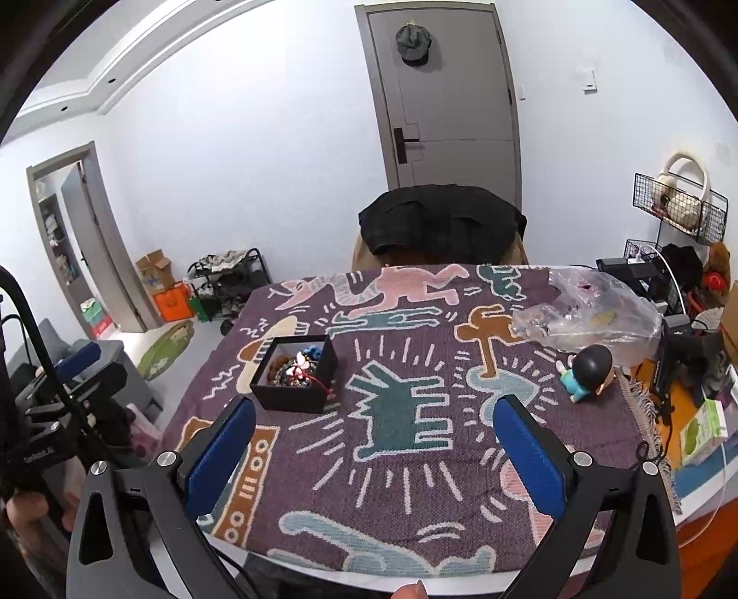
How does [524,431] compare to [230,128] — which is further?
[230,128]

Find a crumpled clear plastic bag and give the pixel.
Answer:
(595, 309)

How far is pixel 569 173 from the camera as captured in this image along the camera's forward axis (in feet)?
3.084

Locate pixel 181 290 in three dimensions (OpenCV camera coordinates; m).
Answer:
(-1.738, -0.238, 2.137)

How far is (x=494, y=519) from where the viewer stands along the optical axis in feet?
0.753

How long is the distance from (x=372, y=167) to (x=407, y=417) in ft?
5.369

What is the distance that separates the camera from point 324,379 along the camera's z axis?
1.371 feet

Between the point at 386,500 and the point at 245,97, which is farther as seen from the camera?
the point at 245,97

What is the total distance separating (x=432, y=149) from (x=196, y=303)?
7.091ft

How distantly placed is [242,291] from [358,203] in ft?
3.449

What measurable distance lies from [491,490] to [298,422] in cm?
27.9

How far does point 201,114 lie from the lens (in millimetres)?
1361

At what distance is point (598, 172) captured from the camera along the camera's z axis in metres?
0.727

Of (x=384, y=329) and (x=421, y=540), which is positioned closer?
(x=421, y=540)

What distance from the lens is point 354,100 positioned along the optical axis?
4.424 ft

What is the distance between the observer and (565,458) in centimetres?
6.4

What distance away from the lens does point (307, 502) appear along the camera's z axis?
0.929 feet

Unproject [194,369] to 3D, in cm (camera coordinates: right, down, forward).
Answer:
(-123.8, 36.1, 166.9)
